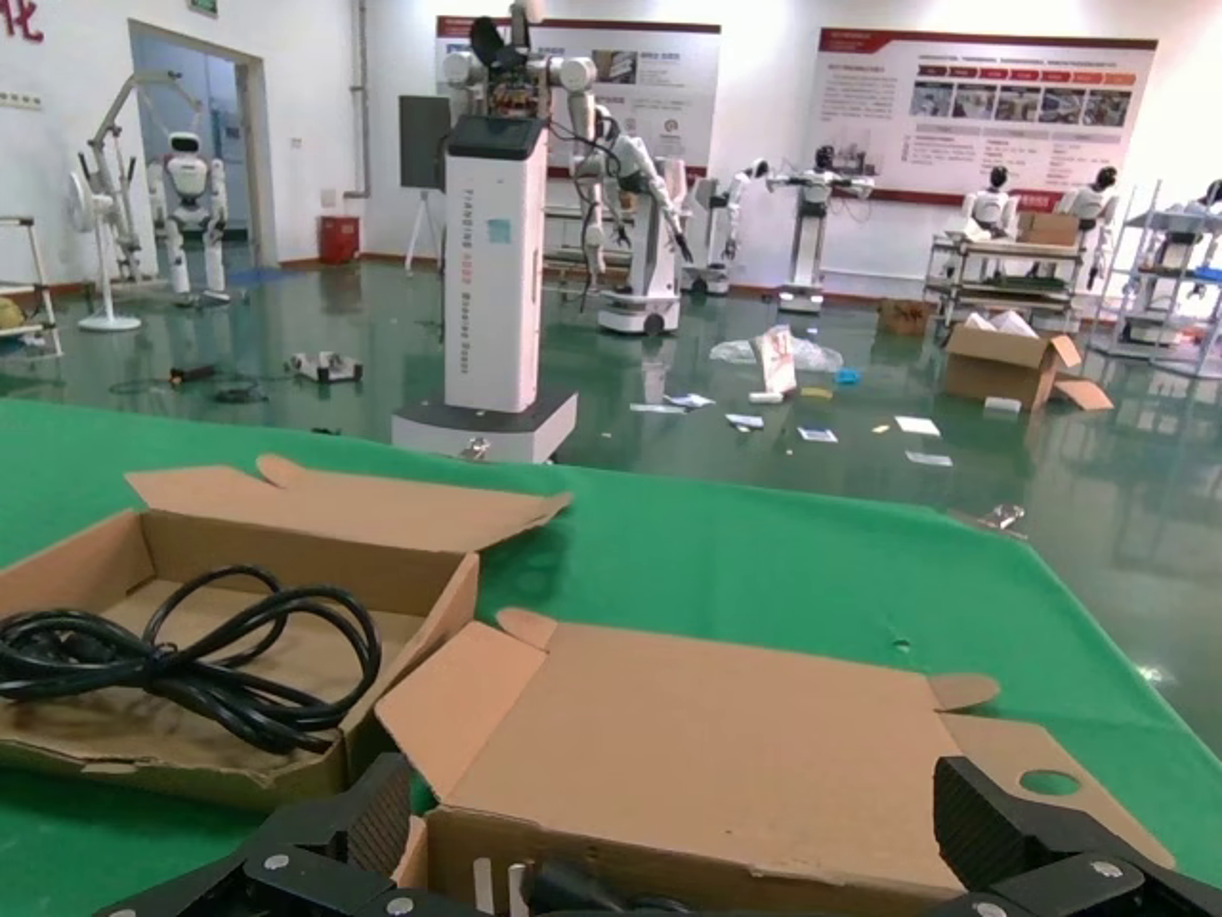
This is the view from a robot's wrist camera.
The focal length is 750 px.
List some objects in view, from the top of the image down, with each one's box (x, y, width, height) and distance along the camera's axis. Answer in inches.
white robot: [391, 2, 212, 460], 104.7 in
wall poster board: [435, 15, 285, 159], 256.8 in
wall poster board: [811, 29, 346, 181], 242.8 in
black display screen: [447, 115, 97, 45], 96.2 in
white robot: [580, 117, 111, 219], 221.2 in
white robot: [147, 132, 82, 172], 213.3 in
white robot: [766, 145, 108, 170], 259.4 in
white robot: [682, 159, 87, 137], 268.8 in
white robot: [960, 166, 60, 73], 230.1 in
white robot: [1054, 166, 65, 122], 221.2 in
white standing fan: [69, 172, 72, 160], 186.6 in
red box: [319, 216, 42, 48], 269.5 in
metal cart: [0, 216, 63, 141], 160.9 in
open cardboard box: [945, 325, 168, 86], 176.7 in
white plastic bag: [710, 338, 134, 35], 195.5 in
open cardboard box: [0, 457, 569, 351], 19.5 in
coiled black cable: [0, 565, 382, 190], 15.7 in
open cardboard box: [376, 611, 794, 306], 13.3 in

